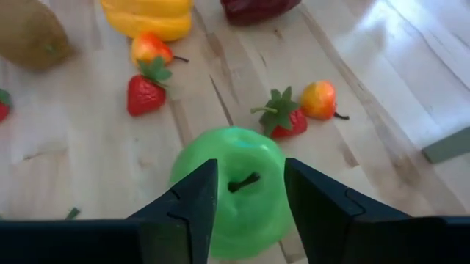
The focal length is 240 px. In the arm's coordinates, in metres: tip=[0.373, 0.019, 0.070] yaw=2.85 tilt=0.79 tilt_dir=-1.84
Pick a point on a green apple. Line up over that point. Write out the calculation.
Green apple: at (229, 192)
Spot straight below the gripper: (255, 178)
Offset right in the image ≈ -0.013 m
Offset up in the image ≈ -0.006 m
Image right, in the arm's axes = (cos(yaw), sin(yaw)) = (cos(2.85), sin(2.85)) = (-0.958, 0.287)
Image up, in the arm's axes = (-sin(yaw), cos(yaw)) = (-0.287, -0.958)
Move = offset right * image right + offset up * image up = -0.013 * (-0.958, 0.287) + (-0.006) * (-0.287, -0.958) = (0.014, 0.002) m
New position = tip + move = (0.373, 0.019) + (0.014, 0.002) = (0.387, 0.021) m
Length of the move = sqrt(0.014^2 + 0.002^2) = 0.014 m
Already lined up (within 0.02 m)? 0.014 < 0.02, so yes
